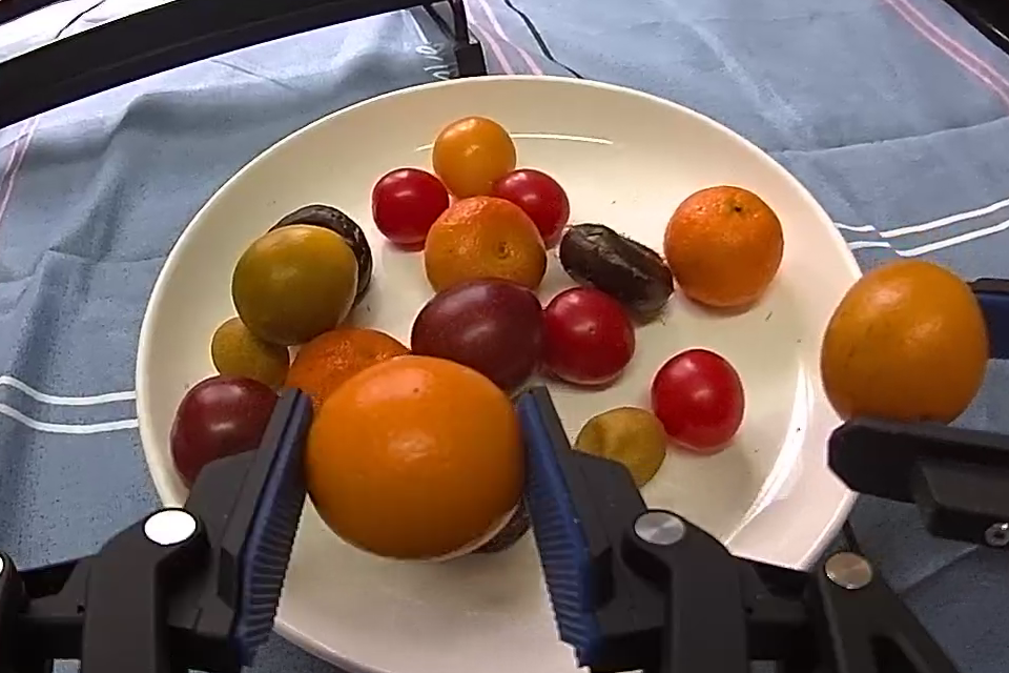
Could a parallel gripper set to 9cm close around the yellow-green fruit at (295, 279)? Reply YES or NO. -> YES
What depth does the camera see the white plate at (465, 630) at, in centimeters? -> 15.2
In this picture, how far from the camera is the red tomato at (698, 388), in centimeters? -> 17.5
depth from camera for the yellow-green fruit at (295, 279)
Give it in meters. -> 0.193
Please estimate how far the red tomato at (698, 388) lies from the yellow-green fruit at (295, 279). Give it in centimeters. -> 12.5
